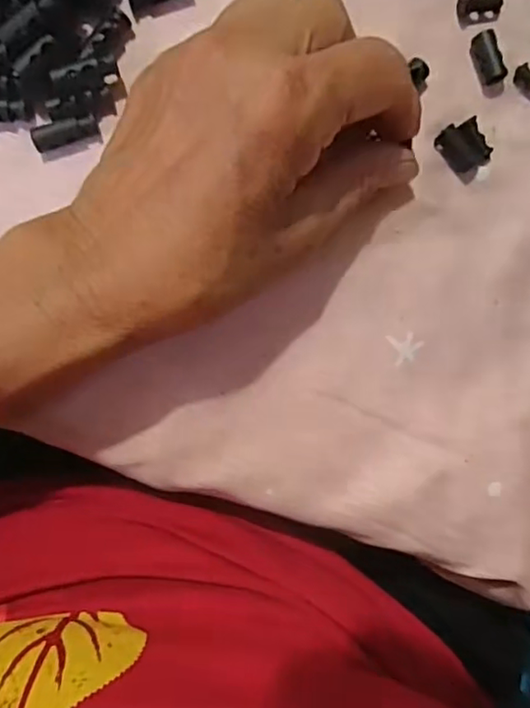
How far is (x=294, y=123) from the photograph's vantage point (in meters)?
0.16

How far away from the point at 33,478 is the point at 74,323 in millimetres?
126

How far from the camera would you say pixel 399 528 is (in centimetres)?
24.4

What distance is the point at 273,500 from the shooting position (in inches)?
9.52

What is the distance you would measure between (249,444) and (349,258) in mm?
85

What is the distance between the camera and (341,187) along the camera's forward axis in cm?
20.1

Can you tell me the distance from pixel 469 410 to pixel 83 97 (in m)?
0.19

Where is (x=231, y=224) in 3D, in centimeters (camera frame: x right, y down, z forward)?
(-1.0, -3.7, 17.4)

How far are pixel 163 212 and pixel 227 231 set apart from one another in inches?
0.78

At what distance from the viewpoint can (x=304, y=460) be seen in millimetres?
242

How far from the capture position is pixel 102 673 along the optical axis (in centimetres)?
16.8

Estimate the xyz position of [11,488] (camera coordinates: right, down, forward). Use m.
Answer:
(-0.117, 0.063, 0.271)

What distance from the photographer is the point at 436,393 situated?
0.799 feet

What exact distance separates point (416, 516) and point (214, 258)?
0.14 metres

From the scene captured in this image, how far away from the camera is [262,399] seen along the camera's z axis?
23.9 cm

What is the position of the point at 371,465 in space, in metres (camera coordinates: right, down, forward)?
(0.043, 0.046, 0.243)

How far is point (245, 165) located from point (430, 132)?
107 millimetres

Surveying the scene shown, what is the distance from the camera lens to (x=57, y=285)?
0.18 meters
